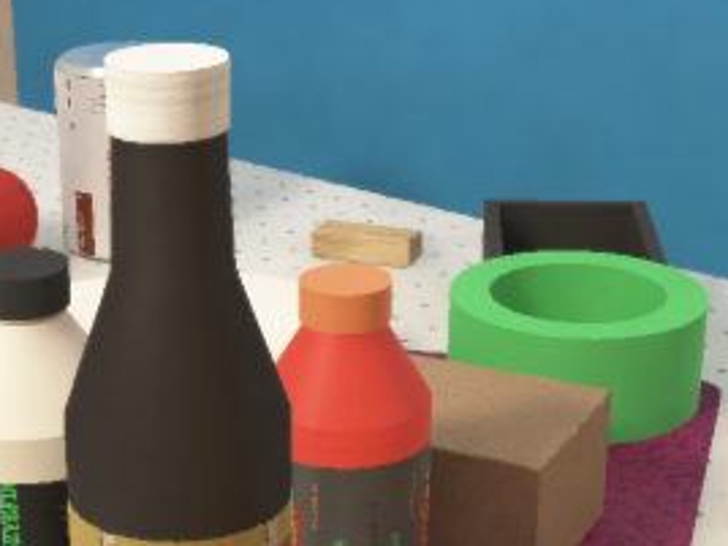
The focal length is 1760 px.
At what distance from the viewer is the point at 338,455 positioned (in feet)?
1.82

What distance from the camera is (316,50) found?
1307 millimetres

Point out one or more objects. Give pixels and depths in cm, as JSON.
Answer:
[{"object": "bottle", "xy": [180, 512], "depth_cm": 43.4}, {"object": "block", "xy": [365, 243], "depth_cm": 97.6}]

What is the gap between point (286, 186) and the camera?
43.99 inches

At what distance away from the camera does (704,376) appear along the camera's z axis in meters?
0.84

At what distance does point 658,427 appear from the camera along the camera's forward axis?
76.7 cm

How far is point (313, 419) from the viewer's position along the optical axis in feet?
1.82

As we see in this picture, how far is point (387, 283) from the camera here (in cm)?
56.2

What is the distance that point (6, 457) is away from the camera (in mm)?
519
